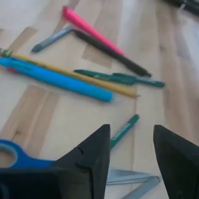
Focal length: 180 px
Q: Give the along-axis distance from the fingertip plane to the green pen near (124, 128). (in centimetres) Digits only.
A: 8.8
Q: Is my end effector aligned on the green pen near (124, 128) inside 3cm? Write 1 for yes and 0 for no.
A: 0
